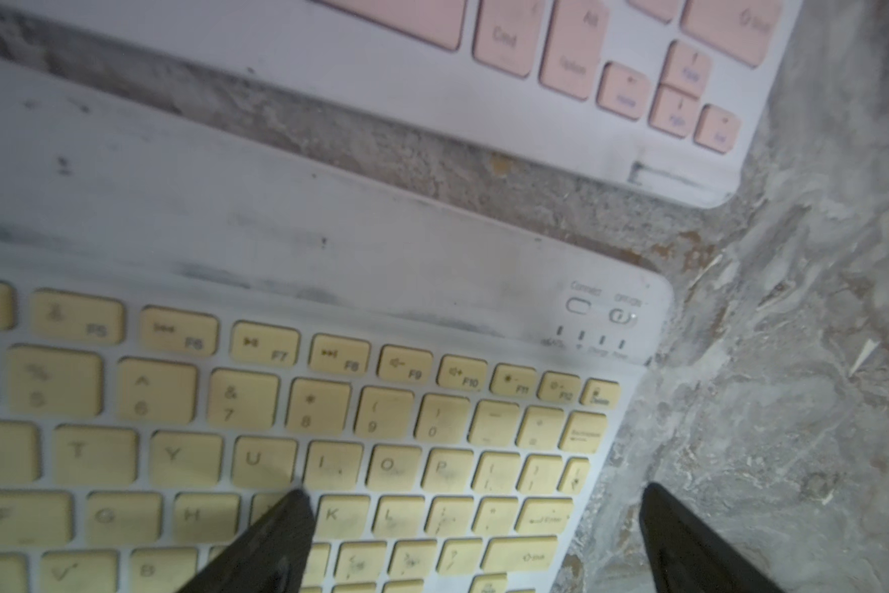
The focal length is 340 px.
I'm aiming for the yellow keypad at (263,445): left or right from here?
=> Looks like left.
